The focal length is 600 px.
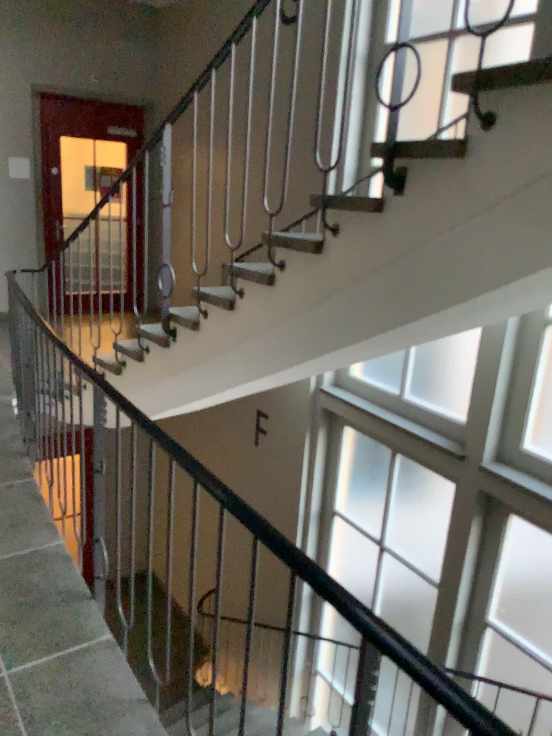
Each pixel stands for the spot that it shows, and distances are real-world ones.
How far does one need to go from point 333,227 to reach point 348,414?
2.91 meters

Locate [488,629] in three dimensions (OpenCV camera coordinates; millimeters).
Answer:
(1462, 1844, 4102)

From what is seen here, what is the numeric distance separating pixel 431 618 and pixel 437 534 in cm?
64

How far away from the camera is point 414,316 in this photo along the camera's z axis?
2375 millimetres

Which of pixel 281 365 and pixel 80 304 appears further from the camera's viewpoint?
pixel 80 304

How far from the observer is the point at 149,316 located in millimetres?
3367

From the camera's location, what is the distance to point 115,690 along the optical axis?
194 cm

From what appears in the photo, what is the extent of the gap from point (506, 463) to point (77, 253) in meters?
3.14

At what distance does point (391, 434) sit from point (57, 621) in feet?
10.0

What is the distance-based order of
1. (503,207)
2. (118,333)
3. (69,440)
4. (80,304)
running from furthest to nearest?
(80,304) > (118,333) > (69,440) > (503,207)

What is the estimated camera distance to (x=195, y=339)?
10.1ft

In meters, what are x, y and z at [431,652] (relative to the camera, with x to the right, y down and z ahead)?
(1.14, 2.14, 4.38)

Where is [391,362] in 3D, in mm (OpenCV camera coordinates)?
(906, 18, 4684)

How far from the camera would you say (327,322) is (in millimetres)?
2463

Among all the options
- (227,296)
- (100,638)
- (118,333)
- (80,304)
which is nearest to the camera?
(100,638)

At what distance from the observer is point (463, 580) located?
418 centimetres

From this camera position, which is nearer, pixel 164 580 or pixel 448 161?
pixel 448 161

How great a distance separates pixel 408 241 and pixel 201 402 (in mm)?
2047

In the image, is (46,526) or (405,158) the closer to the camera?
(405,158)

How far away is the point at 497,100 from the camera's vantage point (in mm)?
1559

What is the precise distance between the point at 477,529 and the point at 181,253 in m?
2.71

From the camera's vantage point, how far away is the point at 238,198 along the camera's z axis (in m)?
2.53

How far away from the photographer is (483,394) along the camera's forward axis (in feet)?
12.7
